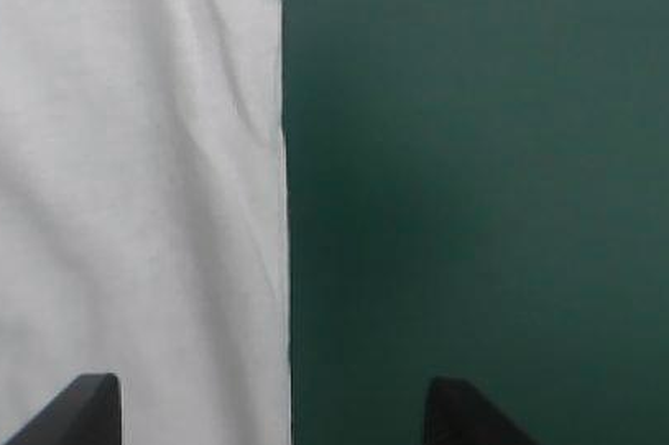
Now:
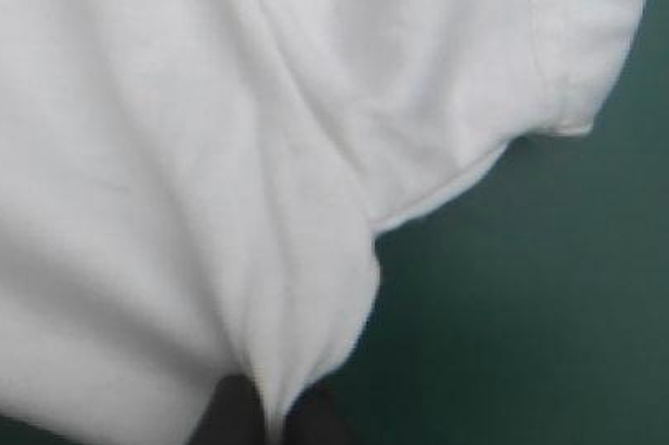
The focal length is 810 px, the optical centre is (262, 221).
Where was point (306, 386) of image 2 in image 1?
on the gripper
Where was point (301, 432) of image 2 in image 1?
on the gripper
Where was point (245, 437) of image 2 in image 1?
on the gripper
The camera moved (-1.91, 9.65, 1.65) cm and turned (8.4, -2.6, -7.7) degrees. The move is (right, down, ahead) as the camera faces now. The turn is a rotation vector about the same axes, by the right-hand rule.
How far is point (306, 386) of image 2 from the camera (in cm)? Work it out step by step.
Match in image 1: it moves with the camera, so can't triangulate
Depth by eye: about 11.4 cm
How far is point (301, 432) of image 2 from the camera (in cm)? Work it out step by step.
Match in image 1: it moves with the camera, so can't triangulate
Depth by eye: about 9.9 cm
